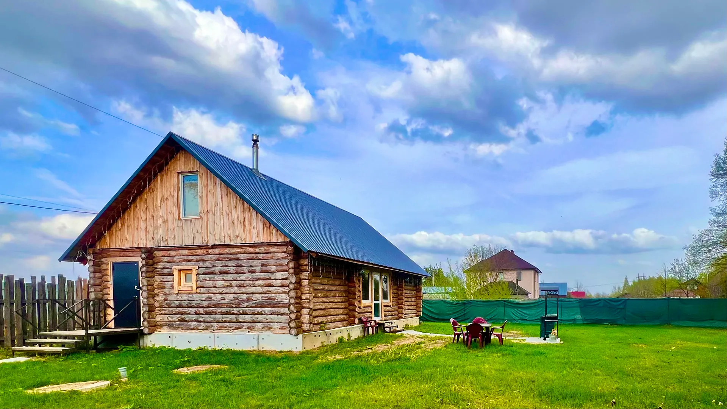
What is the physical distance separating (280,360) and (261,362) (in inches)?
19.0

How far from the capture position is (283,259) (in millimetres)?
14750

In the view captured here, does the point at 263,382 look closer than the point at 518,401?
No

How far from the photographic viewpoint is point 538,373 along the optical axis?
10.5 m

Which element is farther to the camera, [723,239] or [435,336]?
[723,239]

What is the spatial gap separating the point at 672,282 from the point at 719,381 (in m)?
45.1

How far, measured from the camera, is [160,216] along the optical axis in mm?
15922

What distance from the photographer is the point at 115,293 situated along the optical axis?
1648cm

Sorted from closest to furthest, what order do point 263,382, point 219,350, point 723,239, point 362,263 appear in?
point 263,382 → point 219,350 → point 362,263 → point 723,239

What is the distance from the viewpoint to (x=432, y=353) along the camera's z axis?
1374 cm

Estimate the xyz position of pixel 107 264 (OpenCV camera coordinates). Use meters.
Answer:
(-8.41, 1.98, 16.55)

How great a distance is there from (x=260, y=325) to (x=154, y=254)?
4.32 metres

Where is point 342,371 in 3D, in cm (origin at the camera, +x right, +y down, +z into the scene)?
(-45, 355, 1072)

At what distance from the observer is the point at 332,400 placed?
8.16 meters

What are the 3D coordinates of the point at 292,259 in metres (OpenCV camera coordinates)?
(-2.05, 1.61, 14.61)

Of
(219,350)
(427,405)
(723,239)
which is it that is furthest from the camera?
(723,239)

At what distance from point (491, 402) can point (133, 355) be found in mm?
10051

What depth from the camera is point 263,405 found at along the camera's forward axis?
316 inches

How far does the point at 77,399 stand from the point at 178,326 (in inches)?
277

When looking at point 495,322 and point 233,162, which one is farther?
point 495,322

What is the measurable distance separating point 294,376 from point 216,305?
5.86 meters

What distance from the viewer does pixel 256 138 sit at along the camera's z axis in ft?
63.2

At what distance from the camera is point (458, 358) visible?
12.7 meters
